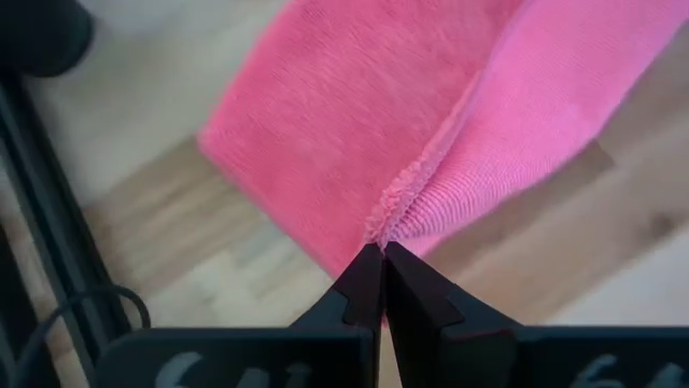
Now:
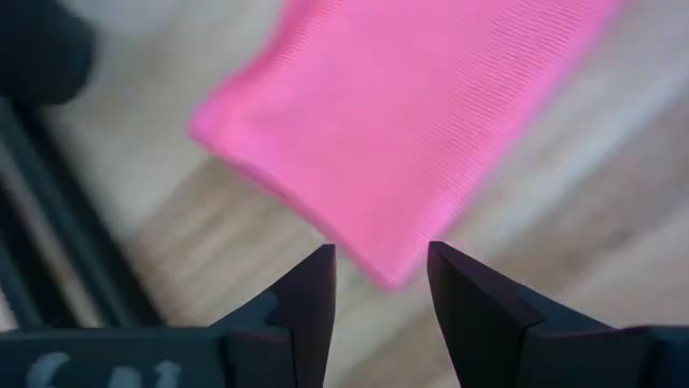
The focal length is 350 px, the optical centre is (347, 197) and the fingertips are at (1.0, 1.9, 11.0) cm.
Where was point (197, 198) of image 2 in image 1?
[164, 175]
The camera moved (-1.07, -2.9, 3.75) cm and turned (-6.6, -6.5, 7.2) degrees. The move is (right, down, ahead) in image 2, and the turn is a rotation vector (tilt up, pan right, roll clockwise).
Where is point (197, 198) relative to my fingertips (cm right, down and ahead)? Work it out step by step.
In image 1: (164, 175)
Lens distortion: small
Corrected for the turn = (164, 175) rotated by (6.6, 6.5, -7.2) degrees = (207, 156)
Disparity in y = 156 - 198 = -42 px
Pixels from centre = 156 - 197 = -41 px
Depth = (focal length · move down - pixels from centre · move ahead) / disparity = (350 · (-2.9) - (-41) · 3.75) / (-42) = (-1015 - (-153.75)) / (-42) = -861.25 / (-42) = 20.5 cm
Right of the camera = (x - centre x) · depth / focal length = (197 - 347) · 20.5 / 350 = -8.8 cm
Down from the camera = (y - centre y) · depth / focal length = (198 - 197) · 20.5 / 350 = 0.1 cm
From the fingertips = (right, down, depth) - fingertips = (-8.8, 0.1, 20.5) - (1.0, 1.9, 11.0) = (-9.8, -1.8, 9.5) cm
Would the fingertips close on that exact spot? no
